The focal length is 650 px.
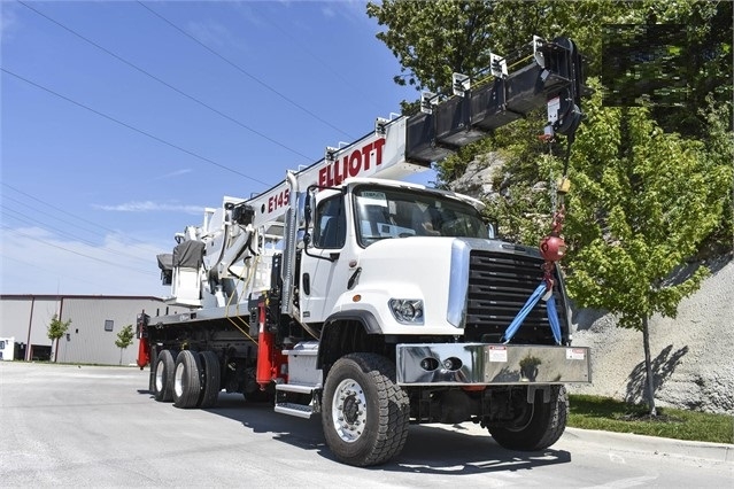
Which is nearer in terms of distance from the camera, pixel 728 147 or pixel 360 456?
pixel 360 456

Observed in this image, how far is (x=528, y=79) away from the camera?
698 centimetres

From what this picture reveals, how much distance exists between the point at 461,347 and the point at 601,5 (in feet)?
53.6

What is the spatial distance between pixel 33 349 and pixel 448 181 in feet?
181

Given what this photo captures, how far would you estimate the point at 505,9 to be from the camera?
24109mm

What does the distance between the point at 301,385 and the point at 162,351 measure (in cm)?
663

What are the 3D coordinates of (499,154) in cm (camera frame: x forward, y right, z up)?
(2053, 415, 283)

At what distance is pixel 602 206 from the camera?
10469 mm

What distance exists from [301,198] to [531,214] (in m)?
8.21

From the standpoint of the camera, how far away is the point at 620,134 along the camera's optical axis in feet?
34.9

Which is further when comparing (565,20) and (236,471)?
(565,20)

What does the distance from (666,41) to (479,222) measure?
1124cm

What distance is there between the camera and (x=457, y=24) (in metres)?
25.1

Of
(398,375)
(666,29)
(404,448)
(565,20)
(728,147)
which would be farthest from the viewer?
(565,20)

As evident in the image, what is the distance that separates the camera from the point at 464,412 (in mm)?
6762

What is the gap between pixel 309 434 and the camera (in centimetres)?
899

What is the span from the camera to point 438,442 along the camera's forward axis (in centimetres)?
849

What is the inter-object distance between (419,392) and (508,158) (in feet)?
46.0

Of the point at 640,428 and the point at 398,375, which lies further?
the point at 640,428

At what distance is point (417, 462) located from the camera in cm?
698

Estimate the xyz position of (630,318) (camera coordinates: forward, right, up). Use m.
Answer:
(10.14, 4.08, -1.15)

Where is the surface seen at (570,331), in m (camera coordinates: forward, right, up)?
(7.19, 2.24, -0.95)

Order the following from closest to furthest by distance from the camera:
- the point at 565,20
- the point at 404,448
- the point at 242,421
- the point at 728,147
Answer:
the point at 404,448 → the point at 242,421 → the point at 728,147 → the point at 565,20
